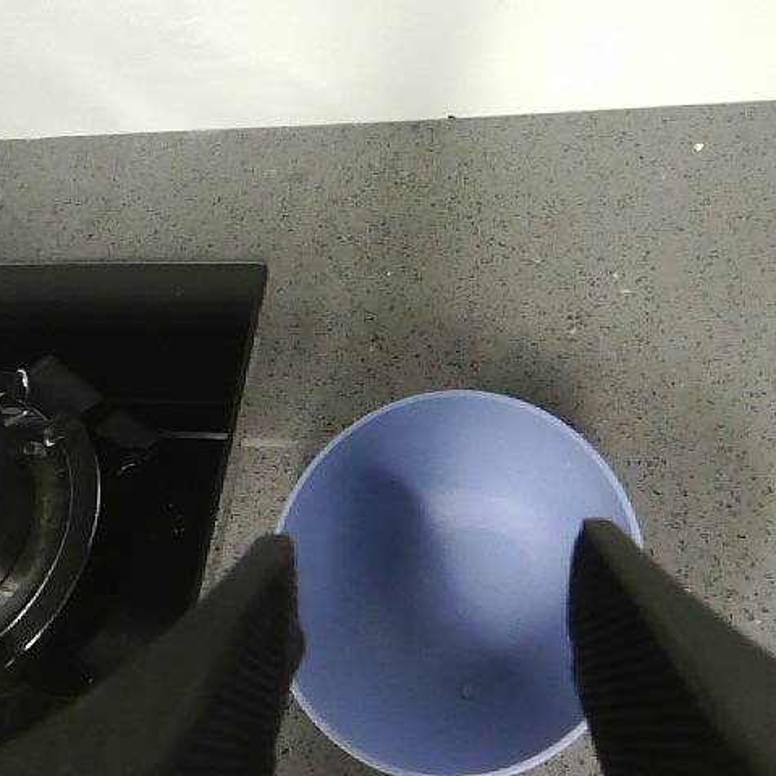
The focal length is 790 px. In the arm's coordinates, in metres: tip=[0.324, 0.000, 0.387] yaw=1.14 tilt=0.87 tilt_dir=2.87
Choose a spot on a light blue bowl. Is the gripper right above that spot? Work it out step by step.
Light blue bowl: pixel (435, 518)
Going straight down, the gripper lands at: (545, 714)
Gap right in the picture ≈ -0.046 m
Gap up in the picture ≈ 0.091 m
Picture right, in the arm's axes = (cos(yaw), sin(yaw)) = (cos(1.14), sin(1.14)) = (0.418, 0.909)
Picture up, in the arm's axes = (-sin(yaw), cos(yaw)) = (-0.909, 0.418)
Move = gap right × picture right + gap up × picture up = -0.046 × (0.418, 0.909) + 0.091 × (-0.909, 0.418) = (-0.102, -0.004) m
New position = tip + move = (0.324, 0.000) + (-0.102, -0.004) = (0.222, -0.004) m
Length of the move = √((-0.102)² + (-0.004)²) = 0.102 m
Lined up (within 0.02 m)? 0.102 ≥ 0.02, so no
